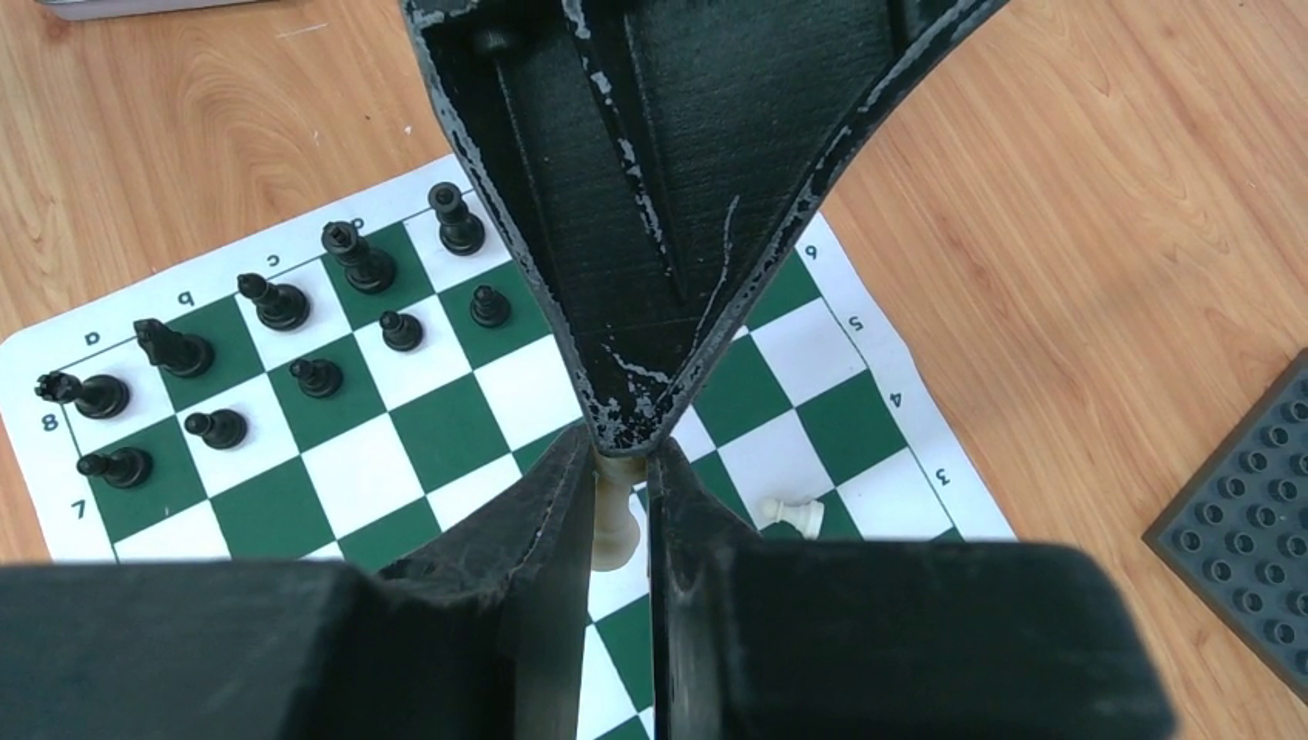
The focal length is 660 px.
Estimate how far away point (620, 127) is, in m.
0.09
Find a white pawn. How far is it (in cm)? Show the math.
Location: (801, 515)
Edges: (765, 517), (820, 519)
Size in the image = sqrt((820 - 765)^2 + (519 - 517)^2) = 55 px
Actual size ≈ 2.2 cm
Depth = focal length * actual size / size in the image = 660 * 2.2 / 55 = 26.4 cm
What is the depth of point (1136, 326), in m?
0.30
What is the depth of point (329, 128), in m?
0.29
